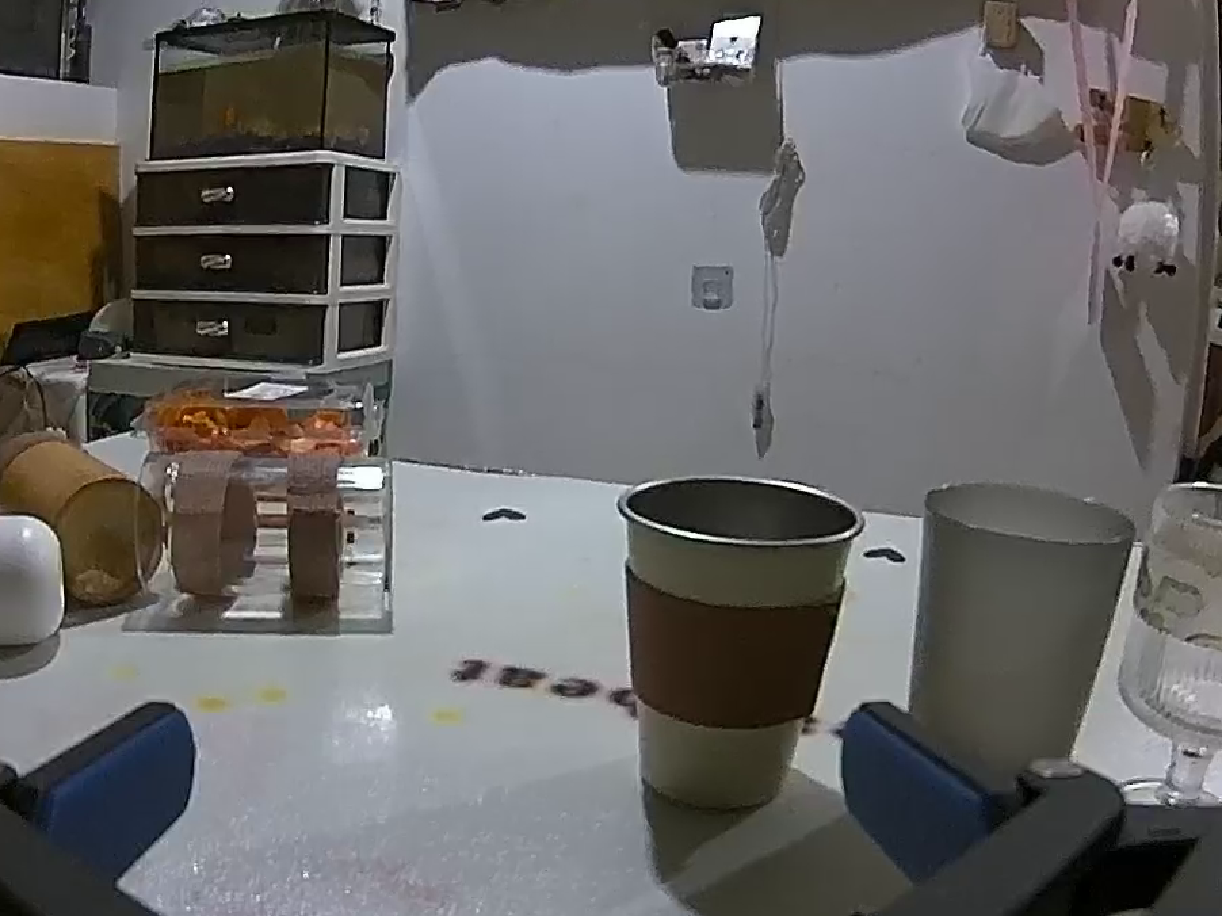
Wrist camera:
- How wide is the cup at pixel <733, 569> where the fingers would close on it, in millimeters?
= 67
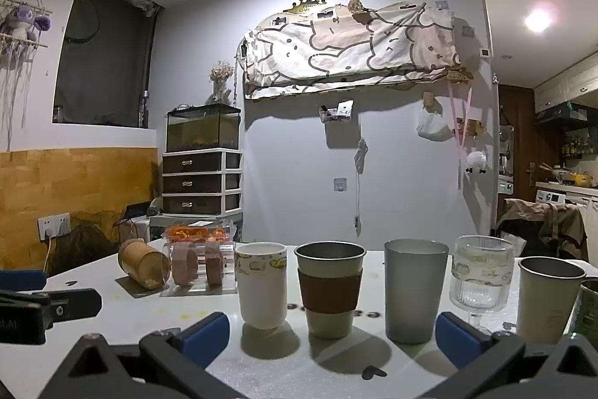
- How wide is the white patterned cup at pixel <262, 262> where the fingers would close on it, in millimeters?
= 59
